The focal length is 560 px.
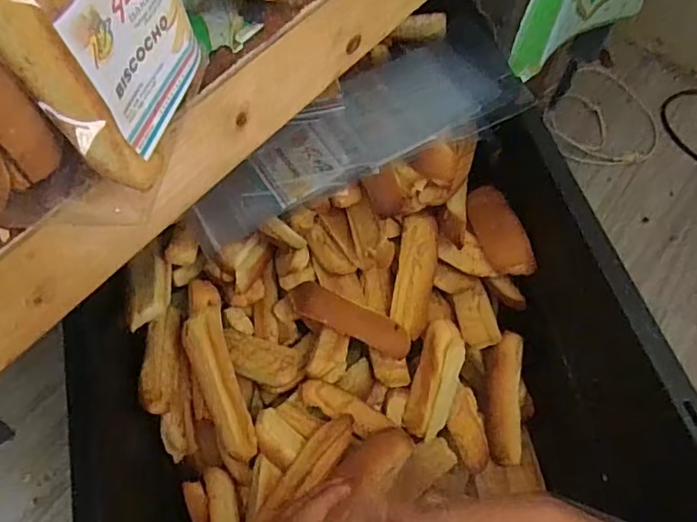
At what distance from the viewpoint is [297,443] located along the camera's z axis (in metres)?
0.593

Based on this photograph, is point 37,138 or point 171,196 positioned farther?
point 171,196

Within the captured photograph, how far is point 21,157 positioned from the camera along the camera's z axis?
21.1 centimetres

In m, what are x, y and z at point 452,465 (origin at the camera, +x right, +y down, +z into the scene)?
(0.115, 0.228, 0.621)

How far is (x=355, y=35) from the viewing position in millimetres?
355

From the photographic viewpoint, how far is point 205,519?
528 millimetres

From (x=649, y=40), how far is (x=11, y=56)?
1.184 m

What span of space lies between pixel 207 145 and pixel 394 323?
0.345 meters

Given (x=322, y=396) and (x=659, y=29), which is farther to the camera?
(x=659, y=29)

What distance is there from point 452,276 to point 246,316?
0.781ft

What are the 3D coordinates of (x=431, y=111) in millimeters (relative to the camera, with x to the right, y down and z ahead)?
(85, -153, 572)

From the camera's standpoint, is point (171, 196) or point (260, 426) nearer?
point (171, 196)

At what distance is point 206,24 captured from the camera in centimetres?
29.5

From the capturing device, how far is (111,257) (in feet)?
0.968

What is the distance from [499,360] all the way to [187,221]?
0.373m

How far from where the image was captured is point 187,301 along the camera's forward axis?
0.608 meters

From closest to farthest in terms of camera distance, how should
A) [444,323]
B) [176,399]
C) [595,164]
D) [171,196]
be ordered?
[171,196] → [176,399] → [444,323] → [595,164]

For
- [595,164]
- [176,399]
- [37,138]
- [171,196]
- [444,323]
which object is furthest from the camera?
[595,164]

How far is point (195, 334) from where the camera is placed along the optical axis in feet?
1.827

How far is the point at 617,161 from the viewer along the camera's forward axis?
979 millimetres

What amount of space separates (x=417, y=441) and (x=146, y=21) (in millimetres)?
523

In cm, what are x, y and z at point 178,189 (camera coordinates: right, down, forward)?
(-9.3, -3.9, 30.6)

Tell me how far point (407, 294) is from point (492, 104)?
222 millimetres
